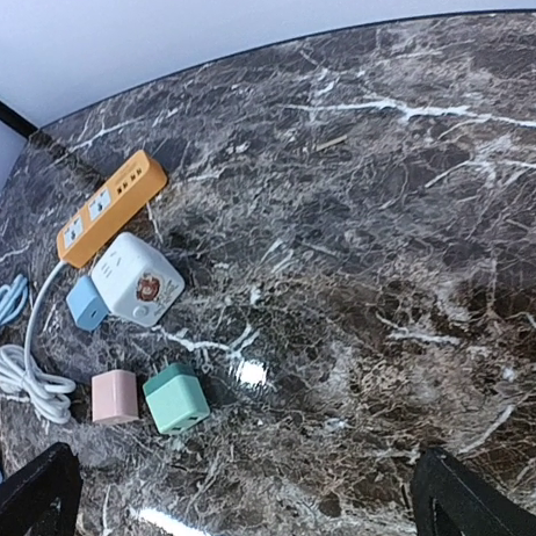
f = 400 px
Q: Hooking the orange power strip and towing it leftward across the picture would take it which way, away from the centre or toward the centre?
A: away from the centre
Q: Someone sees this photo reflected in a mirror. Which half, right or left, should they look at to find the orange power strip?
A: right
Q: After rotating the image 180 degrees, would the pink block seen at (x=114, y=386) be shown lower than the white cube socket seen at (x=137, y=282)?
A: no
